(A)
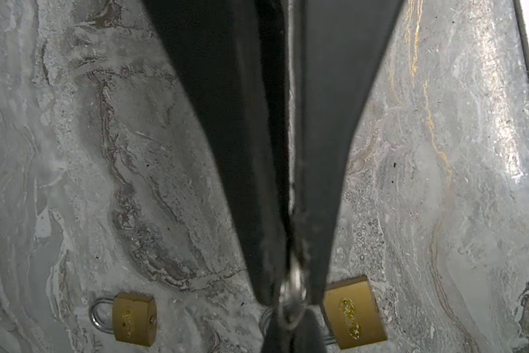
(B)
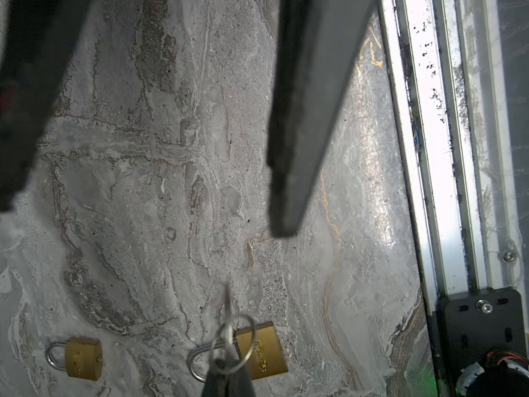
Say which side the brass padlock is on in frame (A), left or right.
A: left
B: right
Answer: B
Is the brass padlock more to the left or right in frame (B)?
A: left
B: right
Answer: A
